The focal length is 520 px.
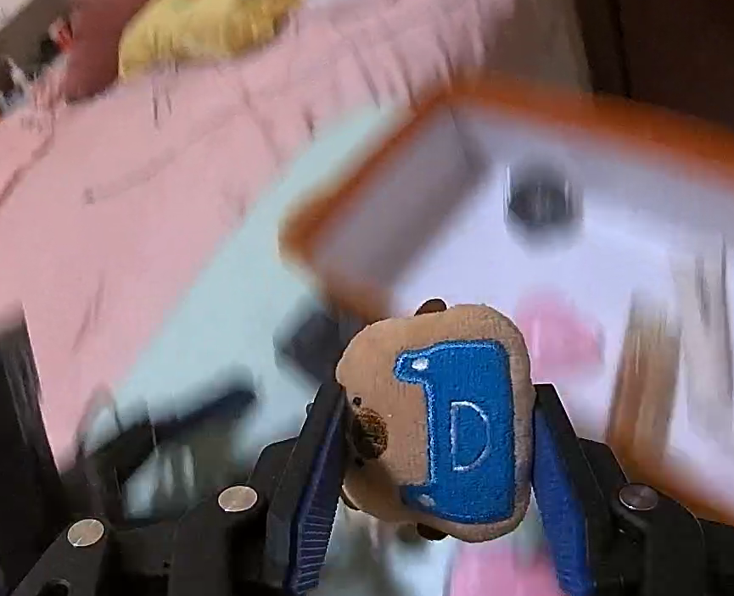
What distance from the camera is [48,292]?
690 mm

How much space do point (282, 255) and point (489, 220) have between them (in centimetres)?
14.1

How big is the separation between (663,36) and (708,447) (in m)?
0.82

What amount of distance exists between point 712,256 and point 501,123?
135mm

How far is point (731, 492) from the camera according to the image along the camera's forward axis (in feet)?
0.52

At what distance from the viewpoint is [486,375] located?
0.10 metres

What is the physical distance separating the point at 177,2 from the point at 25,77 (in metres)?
1.29

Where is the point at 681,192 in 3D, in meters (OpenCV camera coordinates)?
(0.147, -0.049, 0.210)

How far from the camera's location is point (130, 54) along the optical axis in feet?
3.55

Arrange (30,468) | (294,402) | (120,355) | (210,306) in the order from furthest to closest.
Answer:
(120,355) > (210,306) > (294,402) > (30,468)

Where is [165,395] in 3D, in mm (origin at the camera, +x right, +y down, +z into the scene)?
(-133, 64, 322)

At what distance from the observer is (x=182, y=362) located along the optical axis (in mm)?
332

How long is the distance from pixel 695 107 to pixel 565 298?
2.698 ft

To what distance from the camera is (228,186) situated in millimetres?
585

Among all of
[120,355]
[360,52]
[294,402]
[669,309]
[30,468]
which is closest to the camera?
[30,468]

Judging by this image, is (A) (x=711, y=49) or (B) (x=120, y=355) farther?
(A) (x=711, y=49)

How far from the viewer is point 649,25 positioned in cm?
70.3

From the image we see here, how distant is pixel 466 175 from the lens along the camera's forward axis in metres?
0.31

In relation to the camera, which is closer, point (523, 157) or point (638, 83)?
point (523, 157)

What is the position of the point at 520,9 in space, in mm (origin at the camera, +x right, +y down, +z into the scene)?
(209, -408, 634)

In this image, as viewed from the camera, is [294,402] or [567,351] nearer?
[567,351]

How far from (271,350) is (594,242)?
0.19 metres

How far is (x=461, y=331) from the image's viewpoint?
108 millimetres
